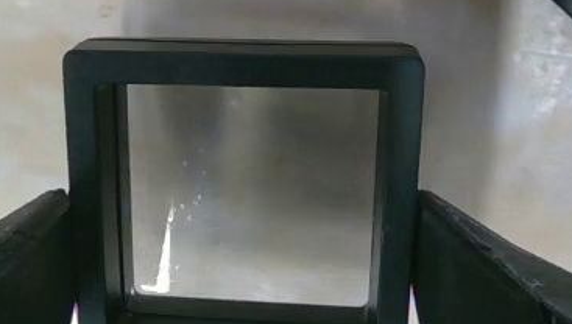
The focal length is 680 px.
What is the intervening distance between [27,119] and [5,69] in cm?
1.4

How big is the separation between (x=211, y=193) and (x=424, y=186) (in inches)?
2.09

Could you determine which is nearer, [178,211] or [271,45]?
[271,45]

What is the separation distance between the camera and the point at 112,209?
14.1 centimetres

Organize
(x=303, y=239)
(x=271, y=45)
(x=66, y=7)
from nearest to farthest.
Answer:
(x=271, y=45) → (x=66, y=7) → (x=303, y=239)

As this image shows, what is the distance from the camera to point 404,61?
0.125 metres

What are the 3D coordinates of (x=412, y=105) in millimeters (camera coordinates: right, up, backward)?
(24, 11, -128)

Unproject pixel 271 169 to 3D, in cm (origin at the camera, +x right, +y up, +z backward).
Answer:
(-0.4, -0.1, -16.7)

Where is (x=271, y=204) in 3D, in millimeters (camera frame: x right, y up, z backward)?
(-4, -11, -172)

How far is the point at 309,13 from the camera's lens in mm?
147

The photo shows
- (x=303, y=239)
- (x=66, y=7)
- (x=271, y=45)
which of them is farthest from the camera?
(x=303, y=239)

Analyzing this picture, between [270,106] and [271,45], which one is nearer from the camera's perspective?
[271,45]

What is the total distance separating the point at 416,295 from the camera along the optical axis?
0.465 feet

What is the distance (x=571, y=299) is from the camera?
8.8 centimetres

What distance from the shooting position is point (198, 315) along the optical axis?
0.151m

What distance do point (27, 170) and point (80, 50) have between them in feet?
0.213

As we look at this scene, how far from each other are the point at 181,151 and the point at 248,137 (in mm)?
18

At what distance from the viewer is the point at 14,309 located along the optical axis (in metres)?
0.105

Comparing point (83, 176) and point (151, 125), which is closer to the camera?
point (83, 176)

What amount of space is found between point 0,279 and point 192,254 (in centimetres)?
8.7

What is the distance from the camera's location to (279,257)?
7.06 inches

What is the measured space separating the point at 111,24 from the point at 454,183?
89mm

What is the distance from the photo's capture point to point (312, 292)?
0.600 ft
